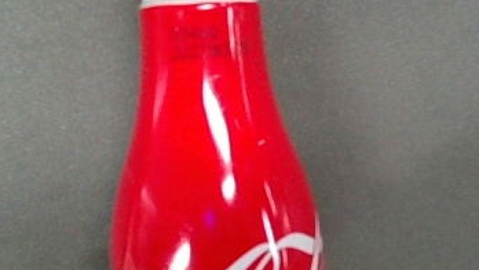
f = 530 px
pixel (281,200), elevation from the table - 40 millimetres.
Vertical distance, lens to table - 152 millimetres.
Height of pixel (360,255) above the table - 0 millimetres.
